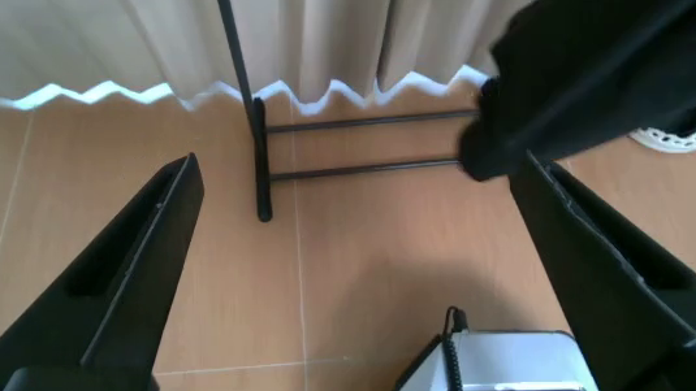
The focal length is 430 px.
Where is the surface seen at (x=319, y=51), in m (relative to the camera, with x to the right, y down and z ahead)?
(-0.081, -0.401, 1.167)

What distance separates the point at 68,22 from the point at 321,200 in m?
0.80

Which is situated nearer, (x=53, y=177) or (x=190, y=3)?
(x=190, y=3)

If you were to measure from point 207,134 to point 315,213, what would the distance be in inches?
16.77

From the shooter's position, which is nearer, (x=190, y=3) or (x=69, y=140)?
(x=190, y=3)

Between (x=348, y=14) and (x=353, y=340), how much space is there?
2.745ft

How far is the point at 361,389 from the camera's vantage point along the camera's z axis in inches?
41.01

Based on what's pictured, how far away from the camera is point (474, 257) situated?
1187 millimetres

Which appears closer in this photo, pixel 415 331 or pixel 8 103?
pixel 415 331

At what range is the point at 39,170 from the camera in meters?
1.21

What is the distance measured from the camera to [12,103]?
1.28 metres

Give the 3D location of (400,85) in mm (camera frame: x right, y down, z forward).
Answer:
(168, -366, 1405)

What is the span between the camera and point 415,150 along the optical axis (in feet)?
4.30

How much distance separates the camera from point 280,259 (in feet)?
3.79

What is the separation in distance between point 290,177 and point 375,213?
26.7 cm

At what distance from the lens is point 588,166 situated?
132.1cm

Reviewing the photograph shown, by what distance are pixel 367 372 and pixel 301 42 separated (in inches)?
33.38

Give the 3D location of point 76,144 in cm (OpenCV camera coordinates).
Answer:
(-83.3, -15.6, 125.8)

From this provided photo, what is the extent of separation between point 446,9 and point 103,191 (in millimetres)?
1081

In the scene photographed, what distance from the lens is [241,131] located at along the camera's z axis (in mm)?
1308

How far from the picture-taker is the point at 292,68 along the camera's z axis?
1.22m
